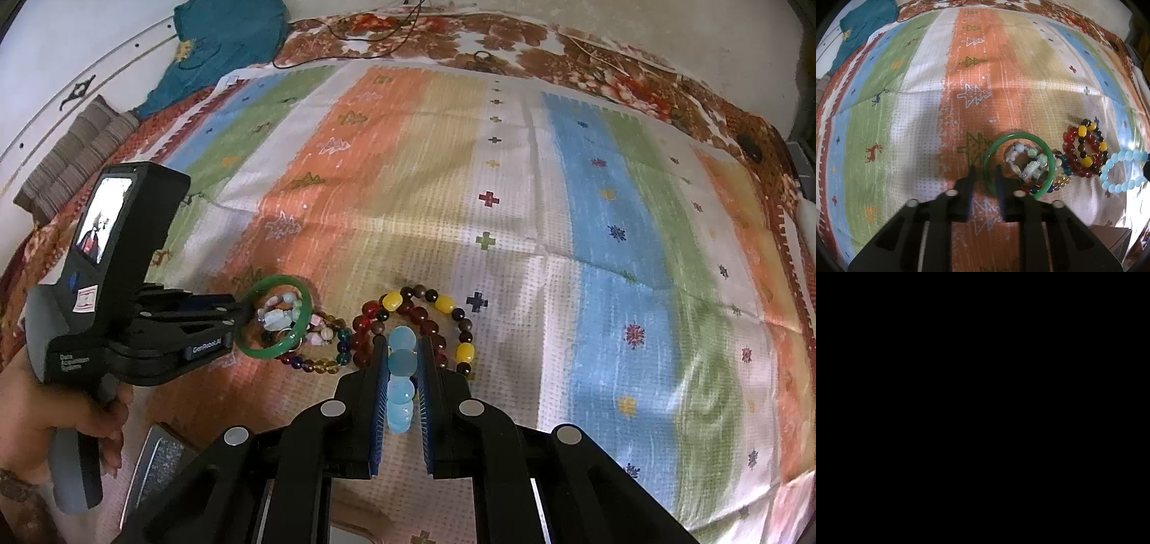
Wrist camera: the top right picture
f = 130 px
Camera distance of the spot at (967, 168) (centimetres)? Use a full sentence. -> Along the camera's viewing axis, the spot at (967, 168) is 12.3 cm out.
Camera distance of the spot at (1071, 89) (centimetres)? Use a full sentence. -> Along the camera's viewing axis, the spot at (1071, 89) is 16.3 cm out.
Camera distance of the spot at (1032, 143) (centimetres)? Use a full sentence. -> Along the camera's viewing axis, the spot at (1032, 143) is 13.7 cm out.
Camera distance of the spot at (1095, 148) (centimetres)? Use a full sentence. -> Along the camera's viewing axis, the spot at (1095, 148) is 13.4 cm out.
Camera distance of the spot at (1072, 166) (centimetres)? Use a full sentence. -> Along the camera's viewing axis, the spot at (1072, 166) is 12.9 cm out.
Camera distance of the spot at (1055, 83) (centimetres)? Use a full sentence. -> Along the camera's viewing axis, the spot at (1055, 83) is 16.3 cm out.
